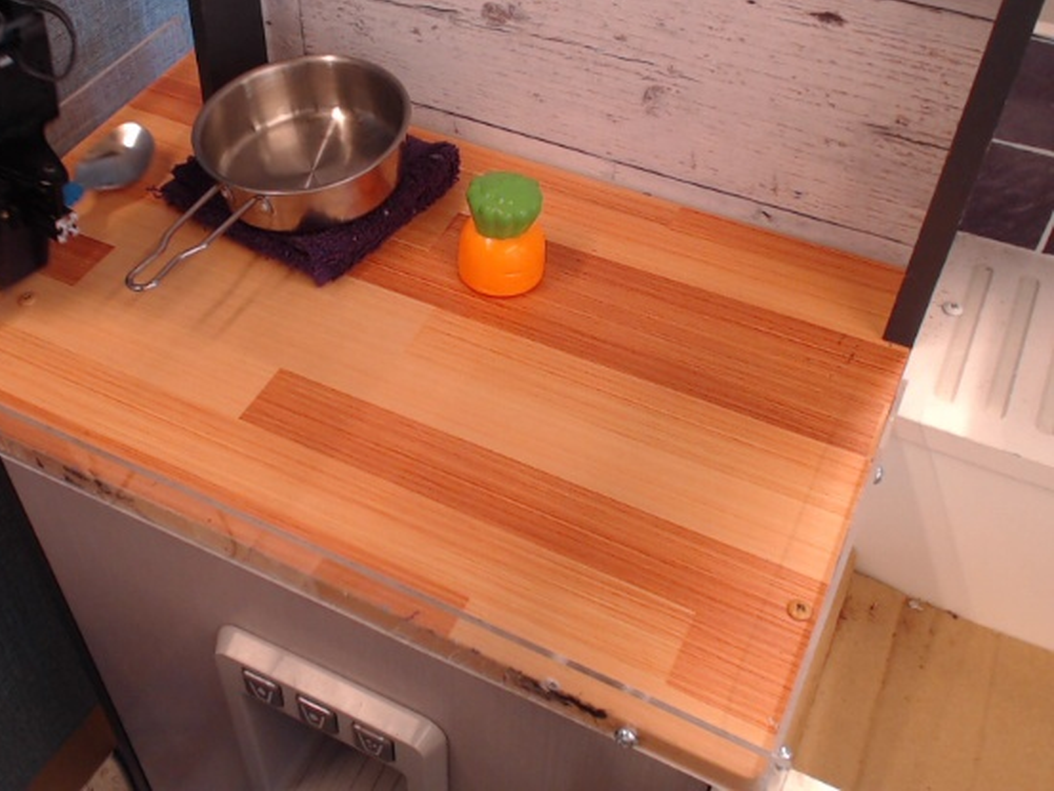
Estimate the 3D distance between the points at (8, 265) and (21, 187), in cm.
3.6
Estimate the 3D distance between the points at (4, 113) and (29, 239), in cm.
5.7
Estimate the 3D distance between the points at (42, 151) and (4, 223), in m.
0.033
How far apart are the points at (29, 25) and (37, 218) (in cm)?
7.4
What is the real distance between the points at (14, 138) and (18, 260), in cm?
5.4
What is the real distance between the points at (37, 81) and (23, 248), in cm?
7.1
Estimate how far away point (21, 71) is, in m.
0.452
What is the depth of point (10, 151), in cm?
45.2
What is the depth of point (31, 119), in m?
0.466
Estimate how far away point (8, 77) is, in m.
0.447
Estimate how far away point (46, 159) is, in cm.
45.0
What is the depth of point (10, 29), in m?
0.438
